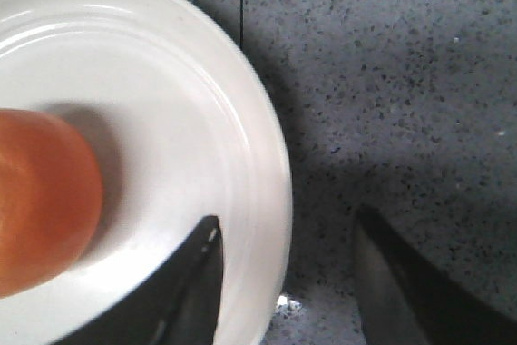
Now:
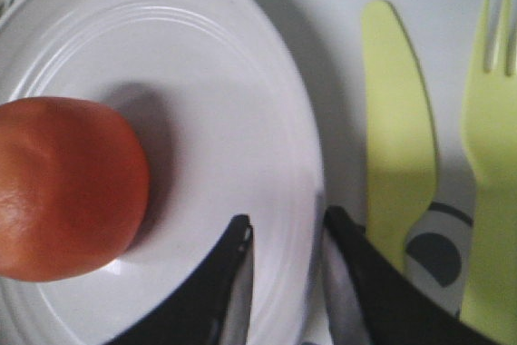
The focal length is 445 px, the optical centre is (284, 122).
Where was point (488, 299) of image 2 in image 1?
out of view
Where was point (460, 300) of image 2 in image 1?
out of view
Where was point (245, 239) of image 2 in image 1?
on the gripper
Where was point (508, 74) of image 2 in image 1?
out of view
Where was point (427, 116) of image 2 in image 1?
out of view
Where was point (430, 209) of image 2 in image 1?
out of view
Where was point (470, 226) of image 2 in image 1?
out of view
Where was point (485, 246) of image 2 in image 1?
out of view
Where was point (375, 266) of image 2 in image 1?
on the gripper
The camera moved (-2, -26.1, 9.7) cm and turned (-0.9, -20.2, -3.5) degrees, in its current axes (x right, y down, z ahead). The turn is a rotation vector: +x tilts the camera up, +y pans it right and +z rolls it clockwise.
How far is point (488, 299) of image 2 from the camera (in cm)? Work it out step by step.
In image 1: out of view, so can't triangulate
Depth ≈ 12.8 cm
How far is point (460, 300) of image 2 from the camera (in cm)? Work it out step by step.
In image 1: out of view, so can't triangulate
Depth ≈ 13.4 cm
